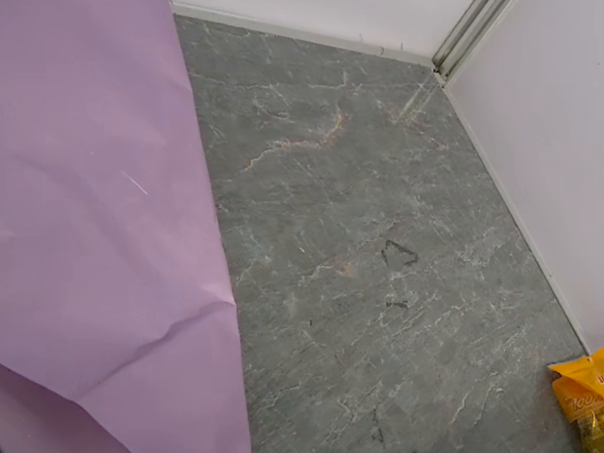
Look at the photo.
What's the camera depth reading for pixel <55, 48>?
1. 41.8 inches
2. 20.6 inches
2
I'd like the distance from the camera to pixel <158, 53>.
1. 72.6 inches
2. 41.2 inches
3. 23.3 inches
3
depth of pixel <330, 365>
1. 20.8 inches
2. 33.3 inches
1
Between pixel <158, 53> and pixel <31, 17>, what's the distance?
1. 2.0 inches
2. 3.9 inches
3. 1.0 inches
4. 7.6 inches
2
From pixel <55, 48>, how far is pixel <156, 182>?
1. 4.2 inches
2. 1.1 inches
3. 0.6 inches
4. 2.2 inches
1
Which of pixel <31, 17> and pixel <168, 18> is at the front, depth-wise?
1. pixel <168, 18>
2. pixel <31, 17>
2
